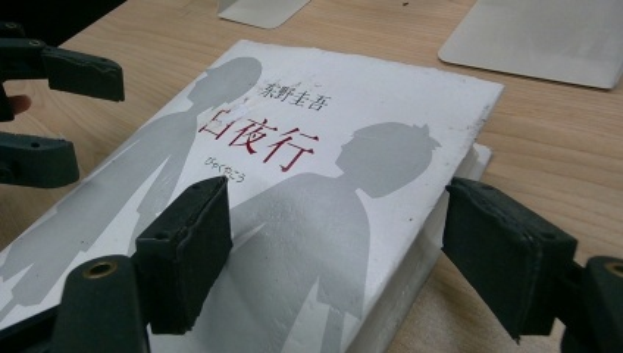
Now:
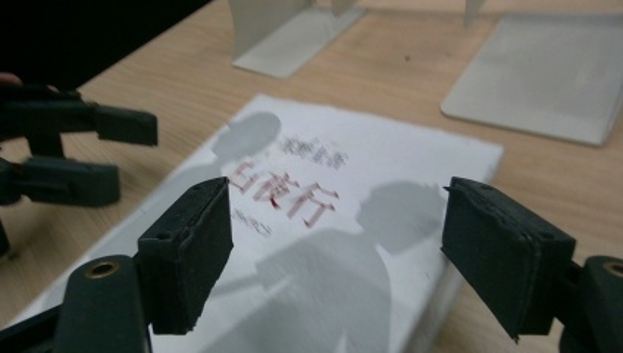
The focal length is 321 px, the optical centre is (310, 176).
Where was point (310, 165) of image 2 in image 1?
[291, 109]
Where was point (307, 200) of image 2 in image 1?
[286, 145]
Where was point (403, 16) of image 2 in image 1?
out of view
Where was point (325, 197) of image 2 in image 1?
[305, 141]
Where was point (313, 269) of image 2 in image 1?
[288, 215]
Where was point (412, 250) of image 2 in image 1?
[395, 193]
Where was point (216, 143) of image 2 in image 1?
[192, 90]
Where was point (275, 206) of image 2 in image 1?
[251, 152]
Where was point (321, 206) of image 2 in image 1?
[299, 150]
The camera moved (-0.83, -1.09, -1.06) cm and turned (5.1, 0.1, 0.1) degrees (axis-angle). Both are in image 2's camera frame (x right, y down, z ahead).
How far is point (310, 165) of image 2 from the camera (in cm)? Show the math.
In image 1: (291, 109)
Lens distortion: small
Without the rotation = (291, 109) rotated by (-5.1, -0.1, -0.1) degrees = (291, 138)
Shift in y = 138 - 165 = -27 px
Pixels from centre = 138 - 176 = -38 px
Depth = (focal length * move down - pixels from centre * move ahead) / shift = (321 * (-1.09) - (-38) * (-1.06)) / (-27) = (-349.89 - 40.28) / (-27) = -390.17 / (-27) = 14.5 cm
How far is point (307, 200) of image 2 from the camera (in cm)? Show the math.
In image 1: (286, 145)
Lens distortion: small
Without the rotation = (286, 145) rotated by (-5.1, -0.1, -0.1) degrees = (286, 174)
Shift in y = 174 - 200 = -26 px
Pixels from centre = 174 - 176 = -2 px
Depth = (focal length * move down - pixels from centre * move ahead) / shift = (321 * (-1.09) - (-2) * (-1.06)) / (-26) = (-349.89 - 2.12) / (-26) = -352.01 / (-26) = 13.5 cm
